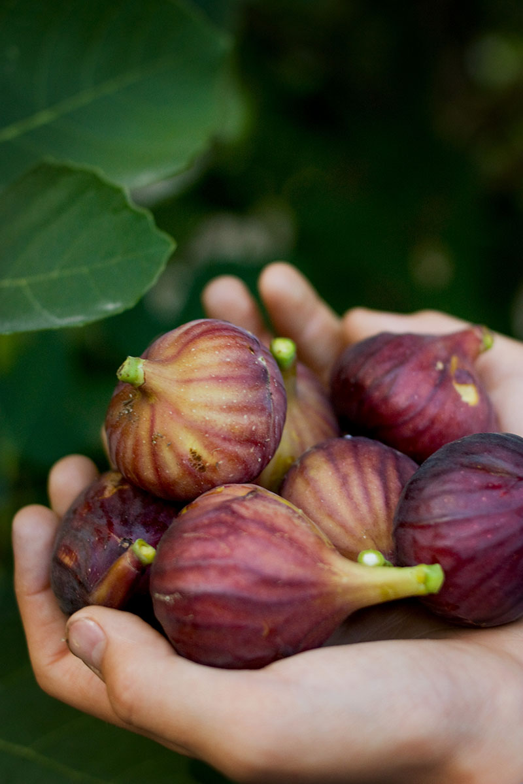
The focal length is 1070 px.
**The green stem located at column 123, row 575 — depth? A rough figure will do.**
Roughly 28 cm.

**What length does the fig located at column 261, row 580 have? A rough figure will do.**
Maybe 7 cm.

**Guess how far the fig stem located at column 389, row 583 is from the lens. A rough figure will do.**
26 cm or so.

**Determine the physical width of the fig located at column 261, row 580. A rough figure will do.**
About 4 cm, judging by the image.

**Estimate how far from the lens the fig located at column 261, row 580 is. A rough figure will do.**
That's 25 cm.

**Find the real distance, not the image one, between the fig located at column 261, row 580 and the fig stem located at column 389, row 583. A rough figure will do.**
It's about 3 cm.

